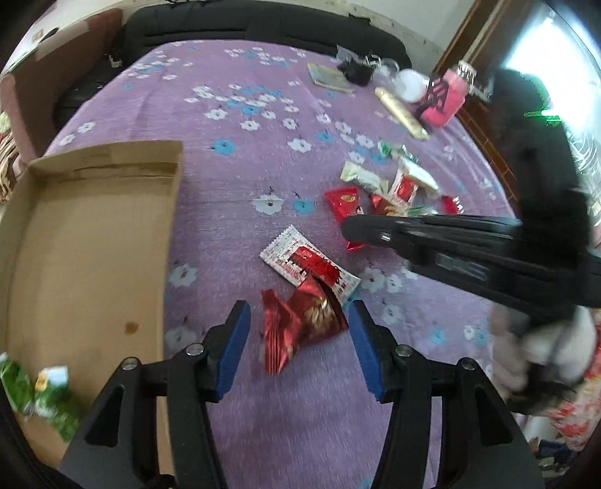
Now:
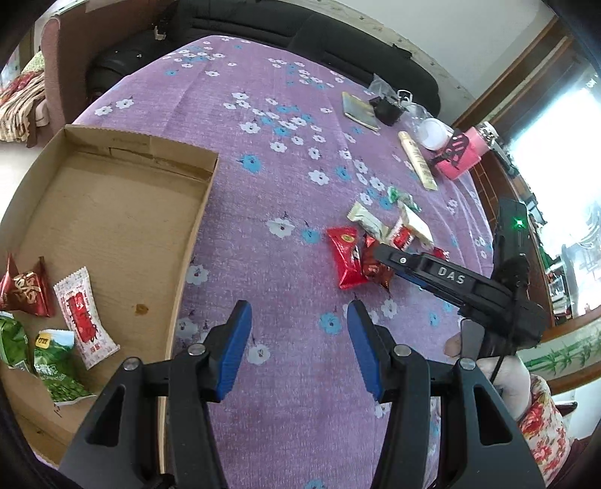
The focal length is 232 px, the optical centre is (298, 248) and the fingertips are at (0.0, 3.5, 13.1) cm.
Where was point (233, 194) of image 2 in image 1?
[209, 181]
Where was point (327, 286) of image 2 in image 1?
[334, 257]
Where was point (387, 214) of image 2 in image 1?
[383, 169]
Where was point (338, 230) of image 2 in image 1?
[334, 192]
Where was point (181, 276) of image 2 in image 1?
[163, 280]
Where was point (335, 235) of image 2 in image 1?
[333, 197]
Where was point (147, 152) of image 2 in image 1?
[111, 162]
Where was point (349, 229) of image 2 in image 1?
[346, 190]
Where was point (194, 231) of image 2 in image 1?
[167, 227]
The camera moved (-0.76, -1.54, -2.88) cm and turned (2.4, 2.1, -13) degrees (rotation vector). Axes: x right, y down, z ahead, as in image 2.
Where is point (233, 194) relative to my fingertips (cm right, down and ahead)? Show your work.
In image 1: (209, 181)
Lens distortion: too large to triangulate
Estimated depth ≈ 22.1 cm
Right of the camera ≈ -6.5 cm
Down from the camera ≈ -5.4 cm
Offset = (right, down, depth) - fingertips = (-6.5, -5.4, 22.1) - (0.0, 3.5, 13.1) = (-6.5, -8.9, 9.0) cm
Between the fingers? no
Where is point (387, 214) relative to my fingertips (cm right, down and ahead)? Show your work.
In image 1: (383, 169)
Lens distortion: too large to triangulate
Estimated depth ≈ 30.1 cm
Right of the camera ≈ 12.2 cm
Down from the camera ≈ -4.6 cm
Offset = (right, down, depth) - fingertips = (12.2, -4.6, 30.1) - (0.0, 3.5, 13.1) = (12.2, -8.1, 17.0) cm
Between the fingers? no
